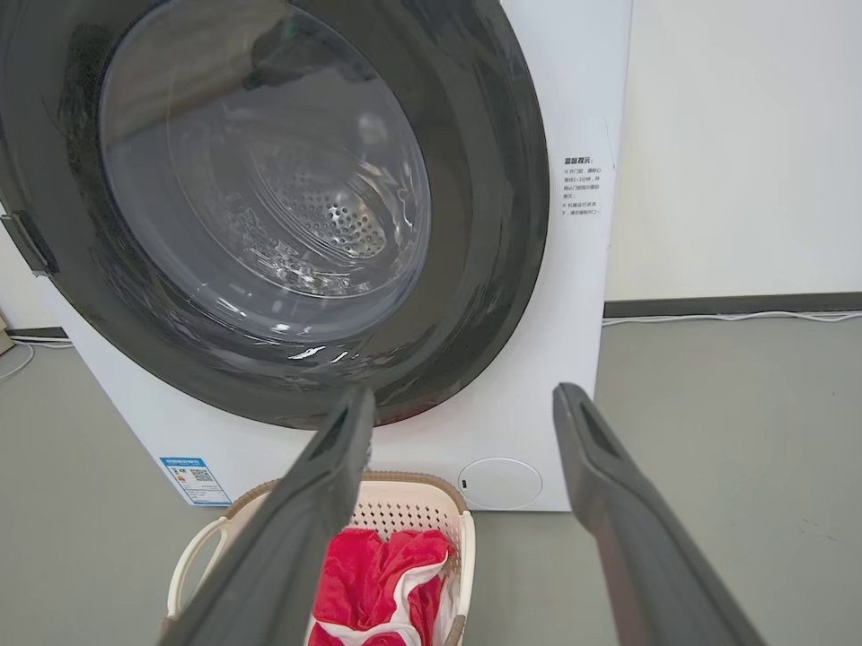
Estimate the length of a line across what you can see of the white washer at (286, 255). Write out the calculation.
Physical span ≈ 56.6 cm
Endpoints: (24, 255), (606, 255)
Span in pixels = 606 - 24 = 582 px
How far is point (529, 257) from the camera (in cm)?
37.8
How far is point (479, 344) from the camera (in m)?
0.439
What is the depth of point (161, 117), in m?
0.396
